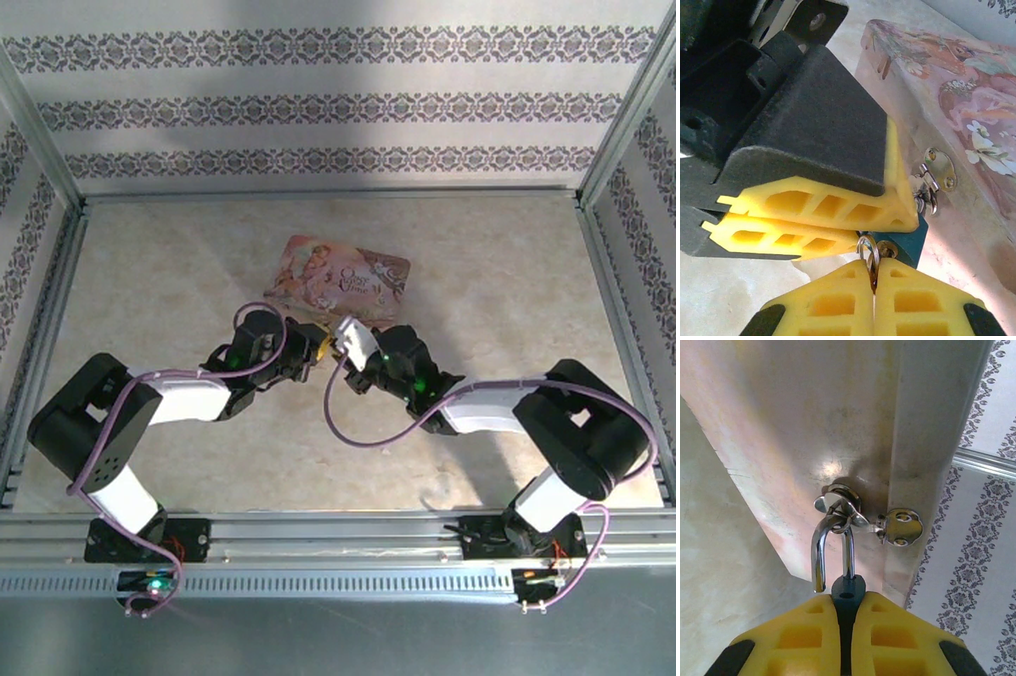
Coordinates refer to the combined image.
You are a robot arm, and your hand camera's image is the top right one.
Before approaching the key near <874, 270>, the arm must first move 0.1 centimeters right and 0.9 centimeters up.
